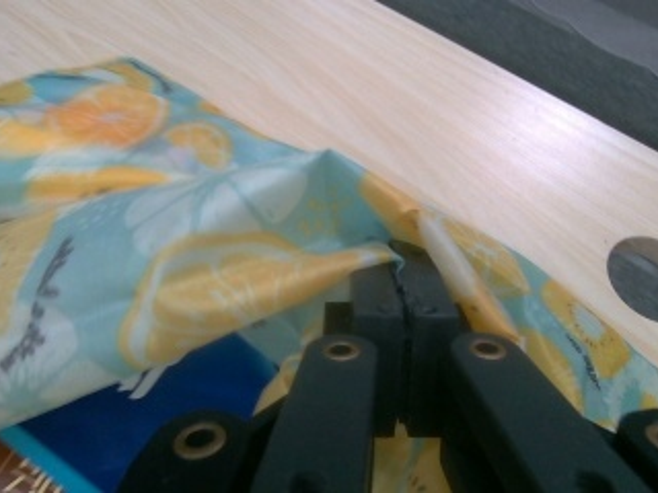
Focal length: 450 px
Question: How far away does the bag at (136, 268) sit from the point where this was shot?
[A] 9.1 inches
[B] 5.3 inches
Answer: B

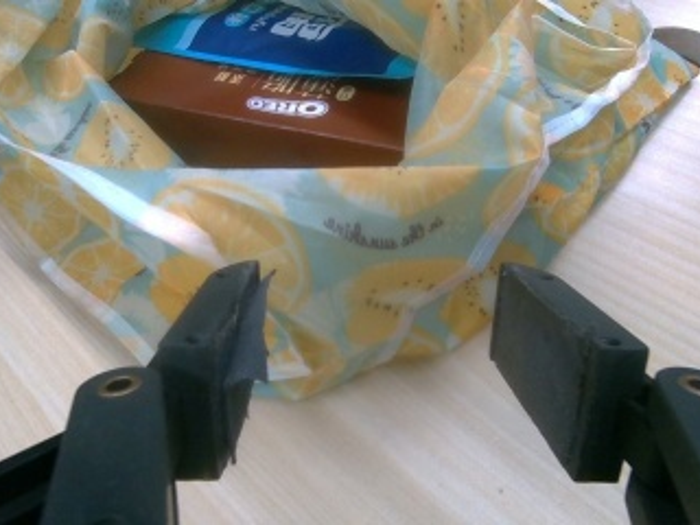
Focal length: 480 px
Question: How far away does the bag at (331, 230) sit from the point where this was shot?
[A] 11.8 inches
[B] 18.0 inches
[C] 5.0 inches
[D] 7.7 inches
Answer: C

